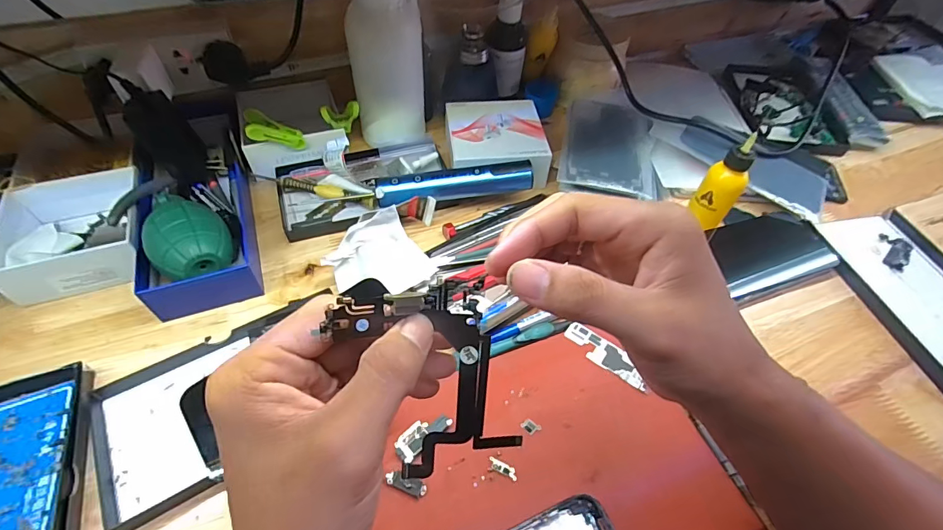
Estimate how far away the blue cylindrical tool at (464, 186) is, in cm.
43.4
